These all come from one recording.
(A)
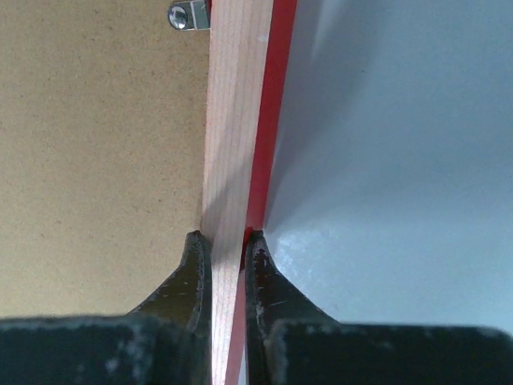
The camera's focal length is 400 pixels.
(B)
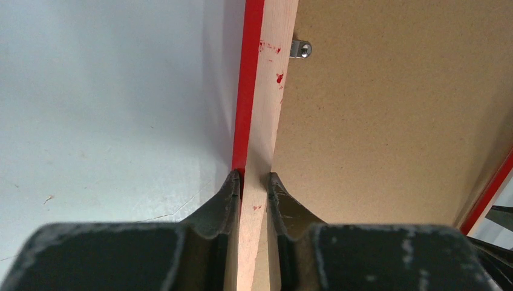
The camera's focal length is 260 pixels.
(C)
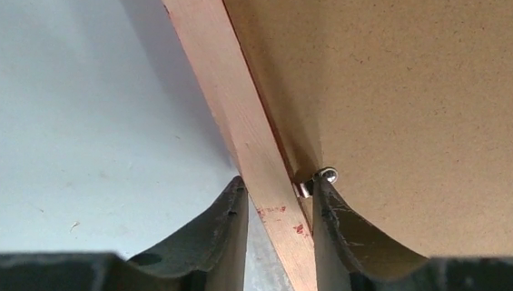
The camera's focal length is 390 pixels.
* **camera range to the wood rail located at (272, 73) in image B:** 4.8in
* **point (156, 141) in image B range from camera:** 5.2in
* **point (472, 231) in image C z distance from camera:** 7.0in
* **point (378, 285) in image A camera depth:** 5.8in
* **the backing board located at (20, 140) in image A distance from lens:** 6.8in
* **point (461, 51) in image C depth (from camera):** 5.3in
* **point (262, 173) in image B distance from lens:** 5.8in
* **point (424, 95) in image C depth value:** 5.7in
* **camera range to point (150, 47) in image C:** 5.2in
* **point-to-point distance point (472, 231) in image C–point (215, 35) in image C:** 5.8in
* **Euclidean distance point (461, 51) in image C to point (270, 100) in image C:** 2.8in
